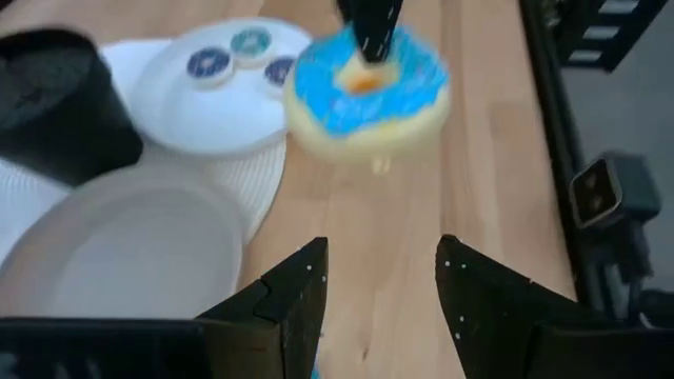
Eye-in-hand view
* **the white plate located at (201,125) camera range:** 34.1 cm
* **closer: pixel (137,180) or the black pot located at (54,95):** the black pot located at (54,95)
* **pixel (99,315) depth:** 25.0 cm
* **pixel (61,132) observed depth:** 24.5 cm
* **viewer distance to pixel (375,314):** 24.4 cm
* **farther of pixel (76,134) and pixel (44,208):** pixel (44,208)
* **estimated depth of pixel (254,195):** 29.9 cm
